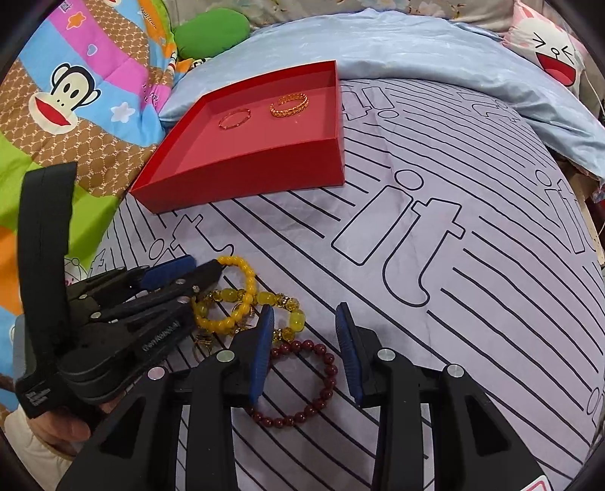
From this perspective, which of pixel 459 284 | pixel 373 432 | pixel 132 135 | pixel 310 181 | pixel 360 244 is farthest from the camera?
pixel 132 135

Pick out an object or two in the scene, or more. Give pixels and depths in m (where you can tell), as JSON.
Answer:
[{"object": "grey striped bedsheet", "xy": [435, 212], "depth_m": 0.163}, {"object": "chunky yellow-and-gold stone bracelet", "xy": [280, 302]}, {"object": "dark red bead bracelet", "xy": [303, 382]}, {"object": "cartoon monkey blanket", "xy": [72, 94]}, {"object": "pale blue quilt", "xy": [397, 45]}]

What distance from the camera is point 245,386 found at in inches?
2.64

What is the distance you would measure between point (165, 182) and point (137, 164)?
0.24 meters

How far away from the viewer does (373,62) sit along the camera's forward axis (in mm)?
270

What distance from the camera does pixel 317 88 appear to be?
0.30 m

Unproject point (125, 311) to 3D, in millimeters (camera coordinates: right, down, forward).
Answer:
(-95, 31, 96)

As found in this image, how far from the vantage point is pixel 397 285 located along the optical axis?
5.77 inches

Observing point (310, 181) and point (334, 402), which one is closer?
point (334, 402)

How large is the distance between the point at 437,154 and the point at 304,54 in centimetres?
36.6

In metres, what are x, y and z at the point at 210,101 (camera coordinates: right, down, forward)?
(-0.169, -0.277, 0.333)

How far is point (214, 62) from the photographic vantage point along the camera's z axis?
1.796ft

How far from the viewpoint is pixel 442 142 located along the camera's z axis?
19.5 centimetres

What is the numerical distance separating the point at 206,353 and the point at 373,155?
0.23 meters

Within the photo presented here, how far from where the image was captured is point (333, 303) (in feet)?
0.50

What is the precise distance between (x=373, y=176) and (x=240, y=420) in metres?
0.22

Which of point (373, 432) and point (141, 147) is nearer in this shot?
point (373, 432)

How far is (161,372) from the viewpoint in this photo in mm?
63
